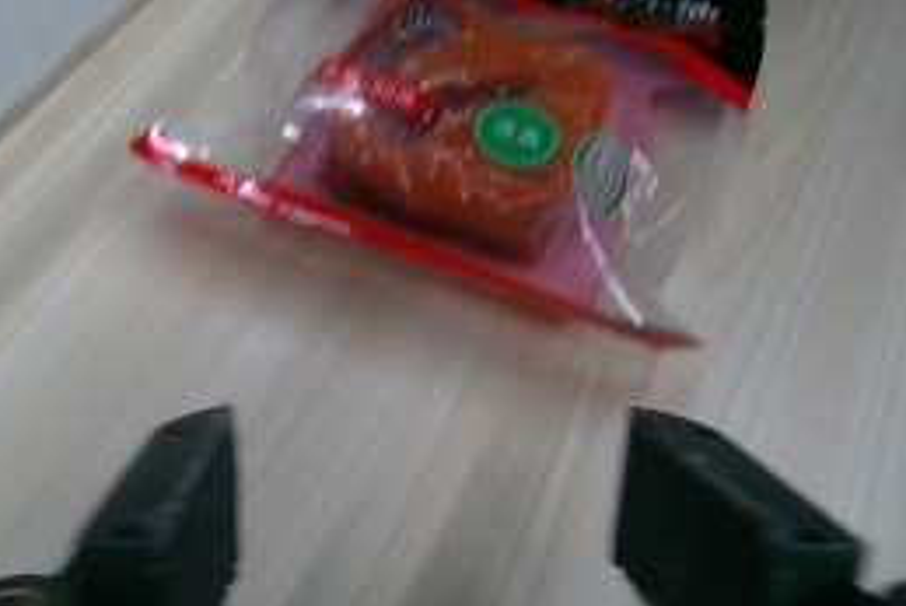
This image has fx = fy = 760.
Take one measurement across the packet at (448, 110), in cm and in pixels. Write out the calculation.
Real span ≈ 12.0 cm
Endpoints: (236, 60), (723, 176)
Span in pixels = √((723 - 236)² + (176 - 60)²) = 501 px
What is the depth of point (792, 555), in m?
0.069
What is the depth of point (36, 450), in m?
0.138
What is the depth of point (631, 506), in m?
0.096
